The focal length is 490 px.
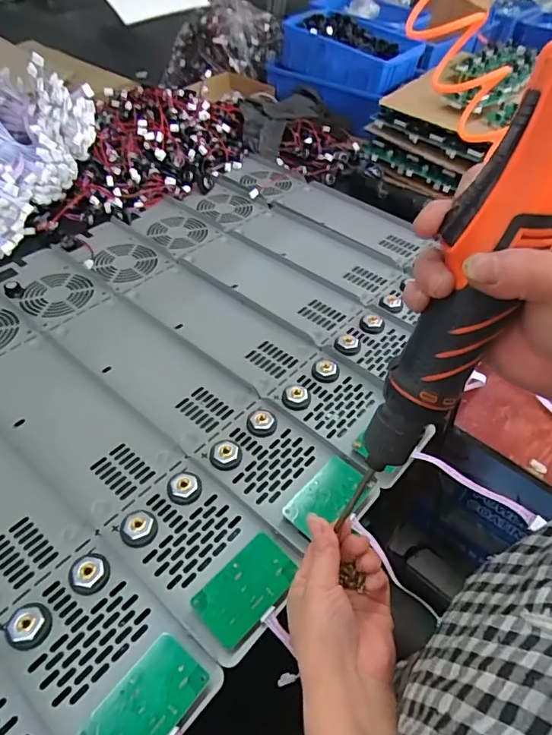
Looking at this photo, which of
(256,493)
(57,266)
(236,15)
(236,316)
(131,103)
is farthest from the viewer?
(236,15)

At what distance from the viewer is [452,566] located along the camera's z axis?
1019 mm

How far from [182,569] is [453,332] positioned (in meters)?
0.288

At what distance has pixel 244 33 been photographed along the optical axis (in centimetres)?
108.0

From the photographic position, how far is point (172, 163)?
2.674ft

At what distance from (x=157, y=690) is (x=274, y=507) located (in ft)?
0.527

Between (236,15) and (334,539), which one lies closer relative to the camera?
(334,539)

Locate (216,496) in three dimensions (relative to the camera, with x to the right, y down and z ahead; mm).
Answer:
(-53, 115, 438)

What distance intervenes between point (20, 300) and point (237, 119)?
547 millimetres

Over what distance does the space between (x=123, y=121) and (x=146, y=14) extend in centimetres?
18.2

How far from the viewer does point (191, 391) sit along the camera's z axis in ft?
1.709

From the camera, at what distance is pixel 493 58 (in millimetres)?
988

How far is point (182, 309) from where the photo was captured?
23.93 inches

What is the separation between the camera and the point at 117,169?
0.769 meters

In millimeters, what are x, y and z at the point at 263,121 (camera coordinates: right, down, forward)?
(-24, -467, 929)

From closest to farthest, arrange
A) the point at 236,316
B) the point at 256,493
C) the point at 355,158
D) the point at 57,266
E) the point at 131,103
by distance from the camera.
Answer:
the point at 256,493 < the point at 236,316 < the point at 57,266 < the point at 131,103 < the point at 355,158

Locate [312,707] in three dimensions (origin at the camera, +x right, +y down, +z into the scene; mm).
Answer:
(20, 192, 275)

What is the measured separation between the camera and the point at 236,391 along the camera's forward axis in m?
0.521

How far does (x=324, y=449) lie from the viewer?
1.558 ft

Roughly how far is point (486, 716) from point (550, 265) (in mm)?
181

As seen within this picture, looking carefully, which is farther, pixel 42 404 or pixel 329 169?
pixel 329 169

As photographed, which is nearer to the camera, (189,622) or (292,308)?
(189,622)

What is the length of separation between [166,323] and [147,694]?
382 millimetres
